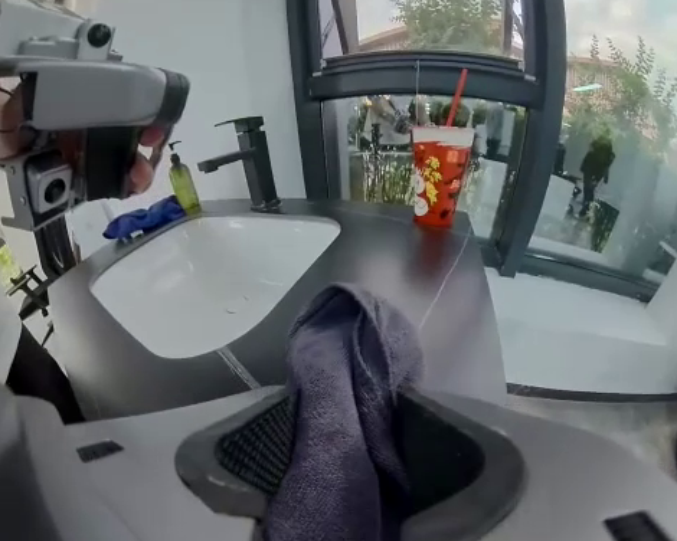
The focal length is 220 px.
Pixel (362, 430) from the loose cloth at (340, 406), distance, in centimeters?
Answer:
1.4
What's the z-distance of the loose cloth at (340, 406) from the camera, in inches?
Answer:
3.2
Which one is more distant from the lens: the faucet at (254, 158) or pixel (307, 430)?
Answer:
faucet at (254, 158)
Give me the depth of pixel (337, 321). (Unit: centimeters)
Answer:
11.0
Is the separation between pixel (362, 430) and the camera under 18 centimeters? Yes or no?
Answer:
Yes.
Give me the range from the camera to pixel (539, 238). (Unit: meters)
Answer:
0.681
